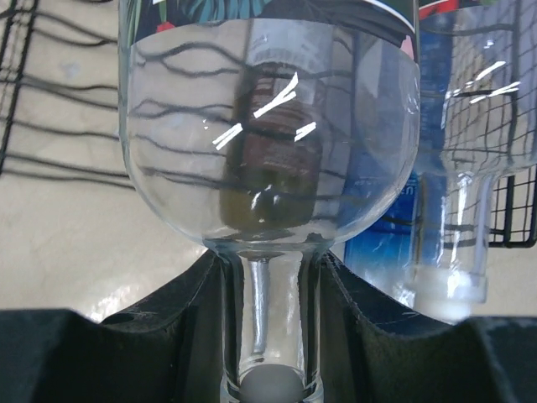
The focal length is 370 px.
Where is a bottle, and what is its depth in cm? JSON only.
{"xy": [271, 174], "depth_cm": 9.2}
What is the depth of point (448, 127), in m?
0.149
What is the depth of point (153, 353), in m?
0.048
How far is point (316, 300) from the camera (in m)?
0.116
